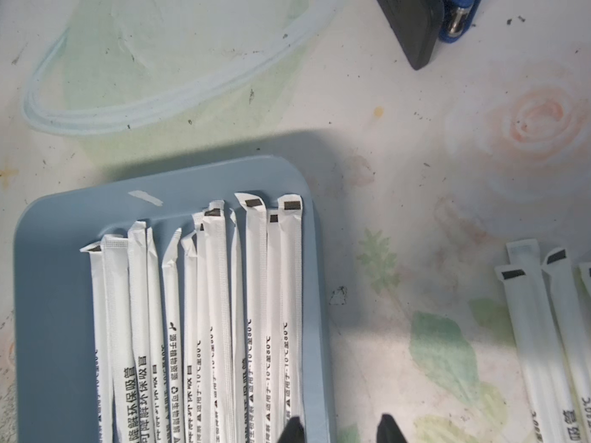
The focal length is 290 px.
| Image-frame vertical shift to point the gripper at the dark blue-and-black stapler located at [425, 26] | Up. |
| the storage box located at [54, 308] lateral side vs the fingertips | Left. |
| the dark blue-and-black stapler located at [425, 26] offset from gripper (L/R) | Right by 4.5 cm. |
